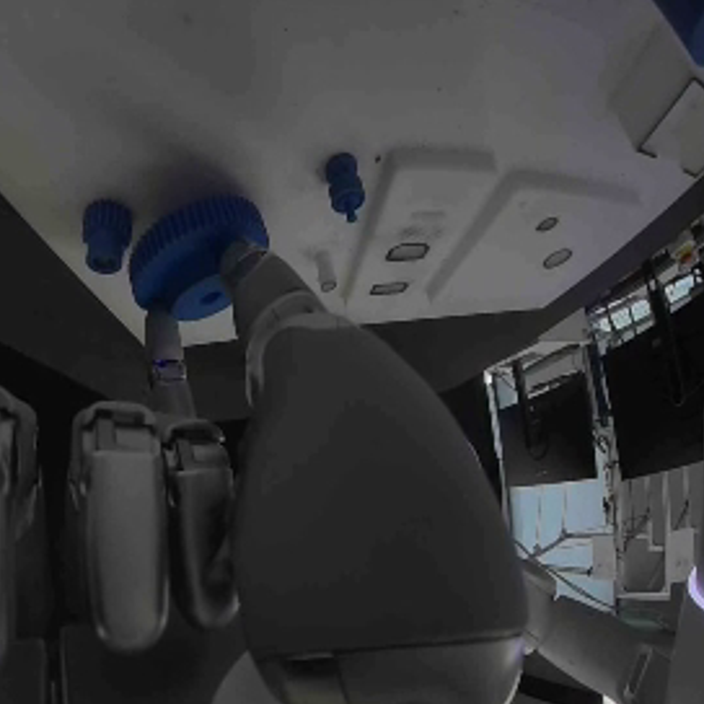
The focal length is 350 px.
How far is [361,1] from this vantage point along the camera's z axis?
0.265ft

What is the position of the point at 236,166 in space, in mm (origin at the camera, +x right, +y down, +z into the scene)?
(-41, -58, 122)

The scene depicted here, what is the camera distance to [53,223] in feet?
0.349

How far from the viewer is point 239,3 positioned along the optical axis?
0.072 m

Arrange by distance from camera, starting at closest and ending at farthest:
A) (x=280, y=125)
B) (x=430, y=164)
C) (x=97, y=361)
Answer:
1. (x=280, y=125)
2. (x=430, y=164)
3. (x=97, y=361)

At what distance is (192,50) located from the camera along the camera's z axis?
78 mm

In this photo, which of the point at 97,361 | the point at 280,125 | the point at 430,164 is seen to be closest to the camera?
the point at 280,125

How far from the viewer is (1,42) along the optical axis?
0.149ft

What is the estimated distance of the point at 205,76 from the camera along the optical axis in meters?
0.087

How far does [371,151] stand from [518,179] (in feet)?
0.263

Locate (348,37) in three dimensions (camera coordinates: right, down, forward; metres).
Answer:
(0.004, -0.074, 0.090)

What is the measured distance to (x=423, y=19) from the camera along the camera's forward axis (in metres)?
0.089

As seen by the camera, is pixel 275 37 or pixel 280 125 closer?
pixel 275 37

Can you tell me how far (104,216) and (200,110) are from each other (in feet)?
0.181

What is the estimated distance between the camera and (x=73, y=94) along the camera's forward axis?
7.0 cm

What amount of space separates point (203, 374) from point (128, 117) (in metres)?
0.279

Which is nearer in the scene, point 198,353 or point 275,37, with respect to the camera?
point 275,37

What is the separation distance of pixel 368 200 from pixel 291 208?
36mm

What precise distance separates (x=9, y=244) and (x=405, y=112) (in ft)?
0.611

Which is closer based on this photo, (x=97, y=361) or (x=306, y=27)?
(x=306, y=27)

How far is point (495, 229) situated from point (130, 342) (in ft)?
0.879

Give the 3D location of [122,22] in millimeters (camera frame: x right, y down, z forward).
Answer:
(-53, -73, 62)

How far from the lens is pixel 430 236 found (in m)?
0.186
